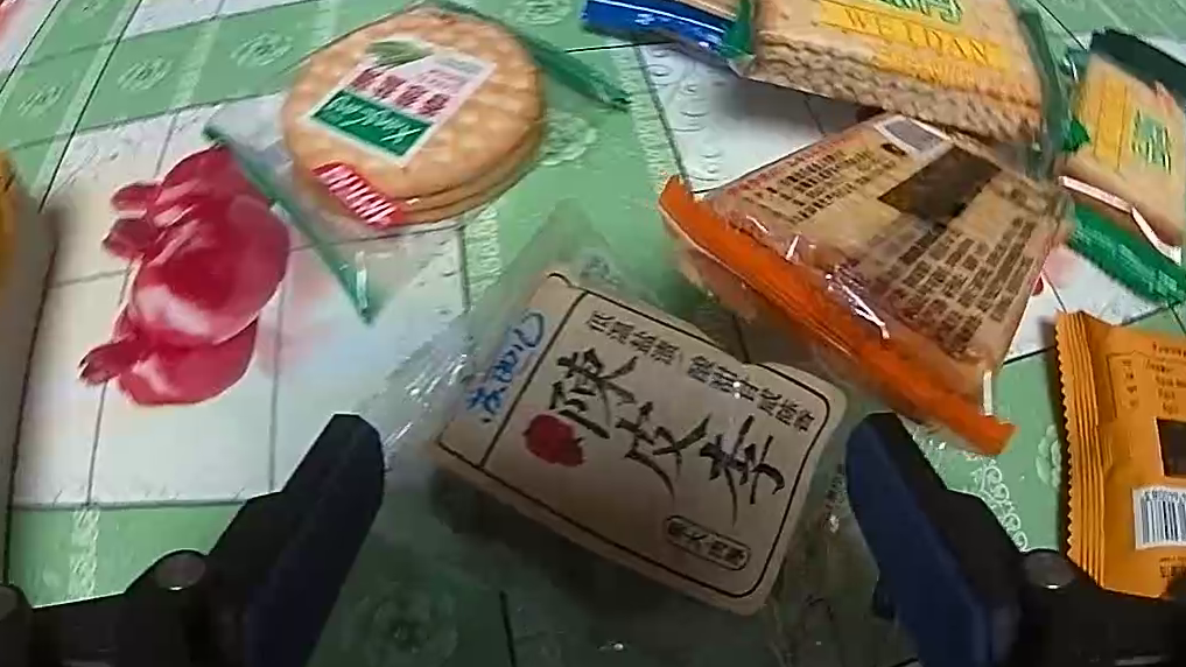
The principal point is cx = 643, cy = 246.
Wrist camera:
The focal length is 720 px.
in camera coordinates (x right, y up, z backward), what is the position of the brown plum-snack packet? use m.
(0.004, -0.034, -0.109)
